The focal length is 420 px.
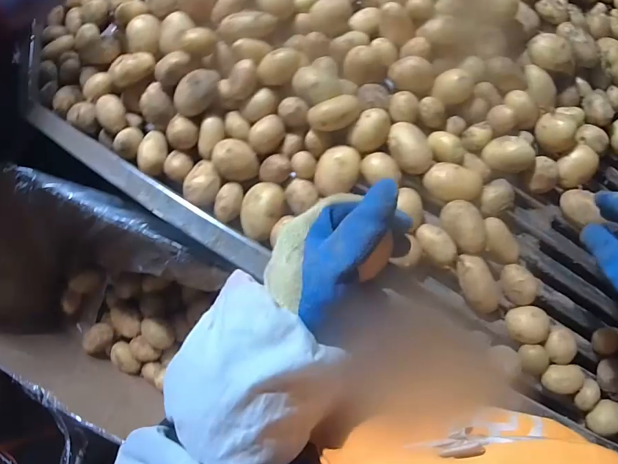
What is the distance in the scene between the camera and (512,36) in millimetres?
423

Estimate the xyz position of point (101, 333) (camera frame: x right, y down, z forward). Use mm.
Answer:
(-362, 160, 647)

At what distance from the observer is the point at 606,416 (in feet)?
1.153

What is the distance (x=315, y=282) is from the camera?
0.895 ft

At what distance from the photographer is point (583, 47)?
401 mm

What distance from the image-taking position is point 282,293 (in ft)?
0.935

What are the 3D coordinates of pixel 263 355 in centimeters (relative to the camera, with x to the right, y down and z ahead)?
(-3.0, 7.5, 25.5)

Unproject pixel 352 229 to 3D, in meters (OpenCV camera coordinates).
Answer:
(0.029, -0.002, 0.277)

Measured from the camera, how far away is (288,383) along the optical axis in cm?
25.8

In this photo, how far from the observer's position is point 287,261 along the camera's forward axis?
0.294 meters

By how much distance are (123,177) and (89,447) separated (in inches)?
16.54

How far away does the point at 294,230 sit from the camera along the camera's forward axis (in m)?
0.311

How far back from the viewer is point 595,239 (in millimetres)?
313
